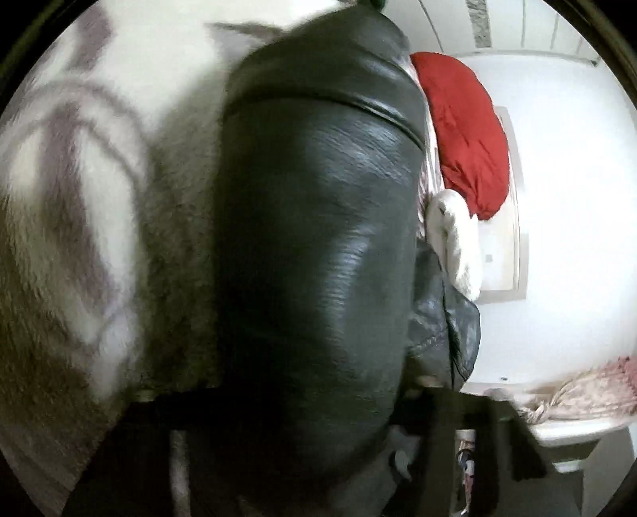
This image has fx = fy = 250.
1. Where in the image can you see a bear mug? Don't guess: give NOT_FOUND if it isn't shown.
NOT_FOUND
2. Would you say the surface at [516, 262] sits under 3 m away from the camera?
yep
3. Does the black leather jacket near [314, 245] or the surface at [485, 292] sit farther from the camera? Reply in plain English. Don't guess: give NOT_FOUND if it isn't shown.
Looks like the surface at [485, 292].
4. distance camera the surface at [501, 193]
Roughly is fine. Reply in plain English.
Depth: 1.1 m.
